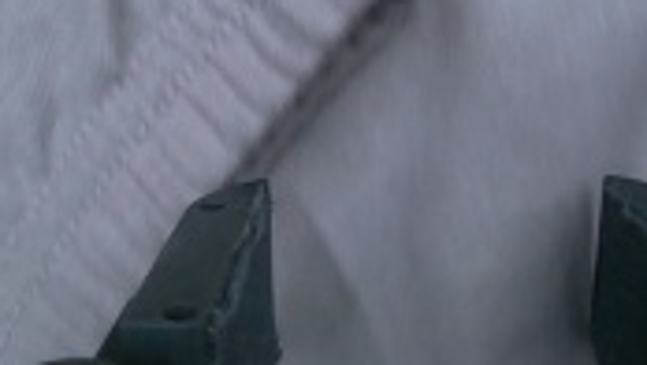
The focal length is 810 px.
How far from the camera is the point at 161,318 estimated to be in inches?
2.92

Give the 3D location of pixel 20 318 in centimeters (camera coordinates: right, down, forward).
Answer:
(-5.2, 2.4, 14.2)

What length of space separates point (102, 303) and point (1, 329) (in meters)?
0.02

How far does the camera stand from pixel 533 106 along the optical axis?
0.14m

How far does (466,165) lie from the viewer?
5.43 inches

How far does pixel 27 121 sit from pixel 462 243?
86mm

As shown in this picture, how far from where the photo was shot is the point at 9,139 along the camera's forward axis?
160 mm

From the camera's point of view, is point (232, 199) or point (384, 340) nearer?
point (232, 199)

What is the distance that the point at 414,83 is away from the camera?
144mm

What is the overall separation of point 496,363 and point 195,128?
0.06 meters

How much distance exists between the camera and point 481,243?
0.13 m

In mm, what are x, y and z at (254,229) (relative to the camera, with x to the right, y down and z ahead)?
(-8, 5, 92)

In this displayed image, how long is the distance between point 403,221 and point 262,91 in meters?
0.03

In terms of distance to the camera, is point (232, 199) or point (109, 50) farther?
point (109, 50)

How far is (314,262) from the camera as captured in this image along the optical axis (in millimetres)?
145

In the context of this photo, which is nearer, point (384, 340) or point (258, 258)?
point (258, 258)

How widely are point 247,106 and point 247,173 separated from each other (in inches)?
0.62

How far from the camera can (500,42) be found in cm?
13.8

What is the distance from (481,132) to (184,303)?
7.6 centimetres

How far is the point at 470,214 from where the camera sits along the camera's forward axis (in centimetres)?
13.5

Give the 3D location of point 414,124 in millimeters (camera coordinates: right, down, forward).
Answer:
(16, -10, 142)
